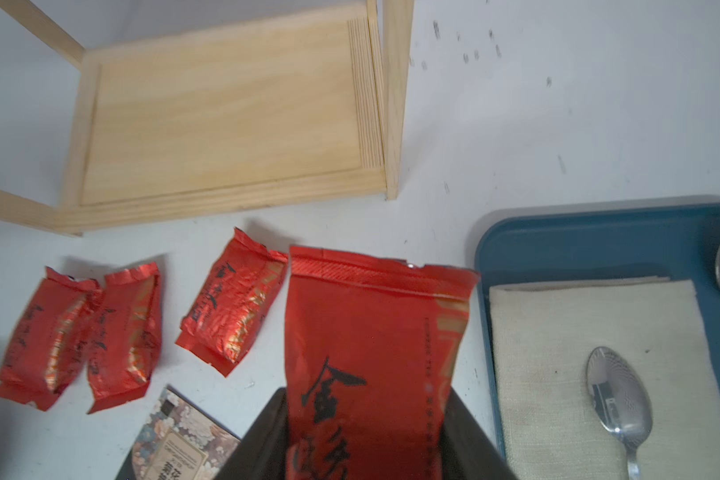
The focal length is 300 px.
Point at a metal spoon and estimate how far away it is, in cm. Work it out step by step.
Location: (619, 395)
Edge pixels: (601, 422), (648, 398)
Size in the image = √((648 − 601)² + (422 − 398)²) = 53 px
Actual size ≈ 3.7 cm
Depth = focal length × actual size ÷ size in the image = 300 × 3.7 ÷ 53 = 20.9 cm
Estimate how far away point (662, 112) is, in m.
0.260
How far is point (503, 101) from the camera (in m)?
0.274
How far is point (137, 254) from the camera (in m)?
0.272
